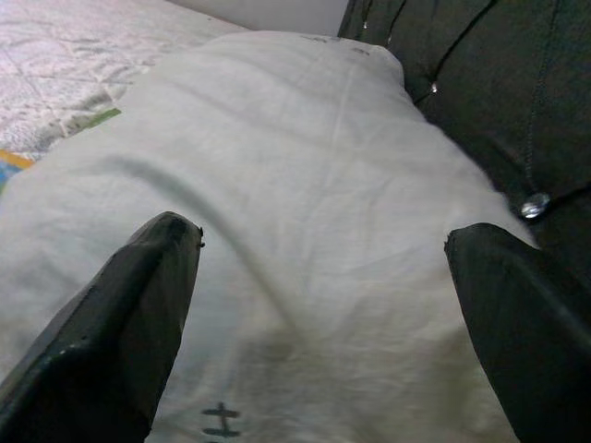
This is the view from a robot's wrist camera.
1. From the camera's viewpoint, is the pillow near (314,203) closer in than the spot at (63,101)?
yes
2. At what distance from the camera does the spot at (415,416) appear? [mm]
151mm
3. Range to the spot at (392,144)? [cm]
21.9cm
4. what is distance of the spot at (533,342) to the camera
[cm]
6.7cm
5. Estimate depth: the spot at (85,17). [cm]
85.2cm
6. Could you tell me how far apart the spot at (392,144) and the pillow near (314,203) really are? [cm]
7.7cm
